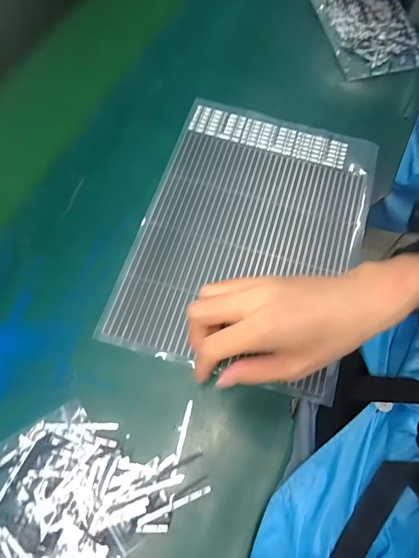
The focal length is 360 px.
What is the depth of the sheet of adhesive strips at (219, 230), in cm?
38.6
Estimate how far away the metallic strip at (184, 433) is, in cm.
31.2
